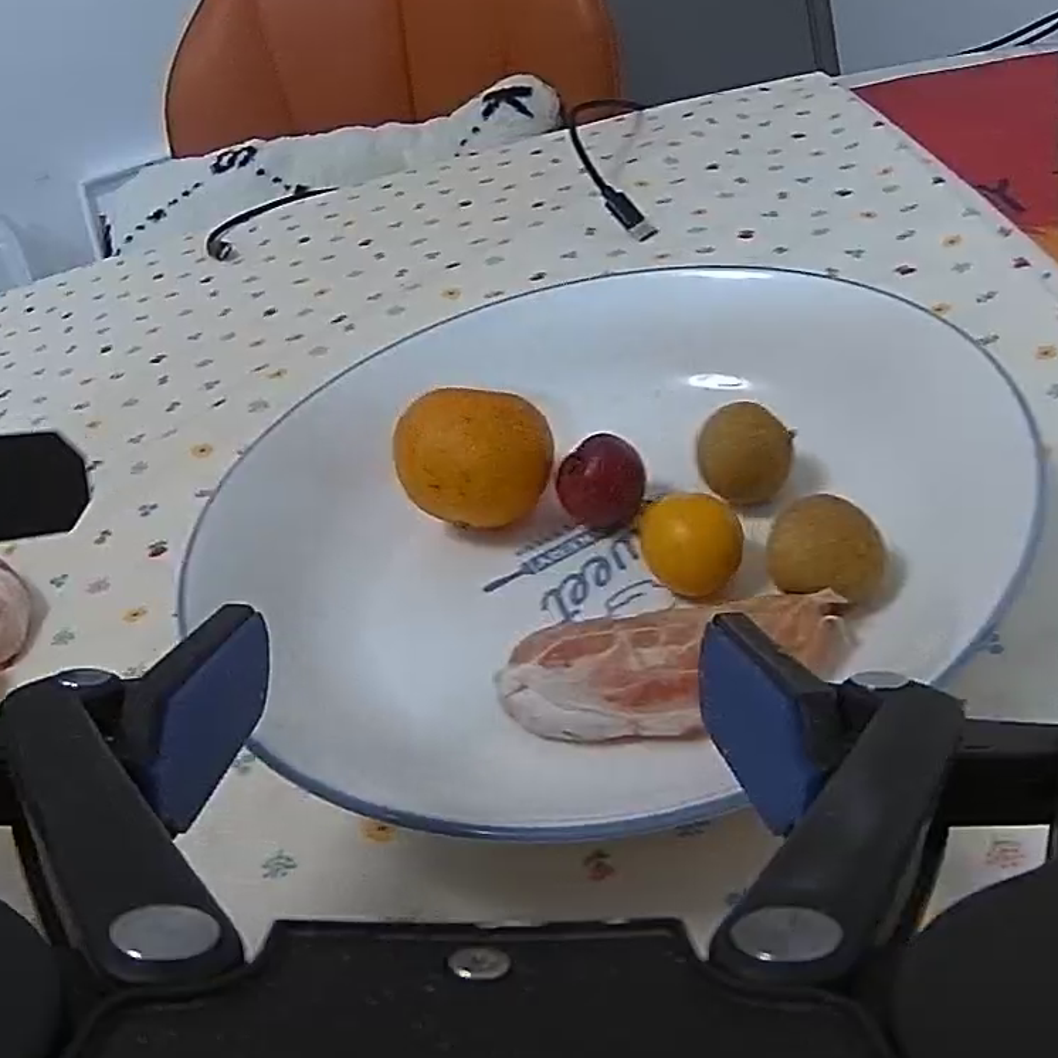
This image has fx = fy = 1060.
Prompt: Turn this photo 90° to the right: does the orange at 475,454 end up above or below the small yellow fruit at 688,538?
Response: Above

Prompt: If you faced the camera, which of your ears, left or right, would be farther from the small yellow fruit at 688,538?
Response: Right

Prompt: Between the brown round fruit at 821,543 and the orange at 475,454, which would max() with key set to pixel x return, the brown round fruit at 821,543 or the orange at 475,454?
Response: The brown round fruit

Prompt: After a left-right mirror of this image, would the brown round fruit at 821,543 sit in the right or left half?
Response: Left

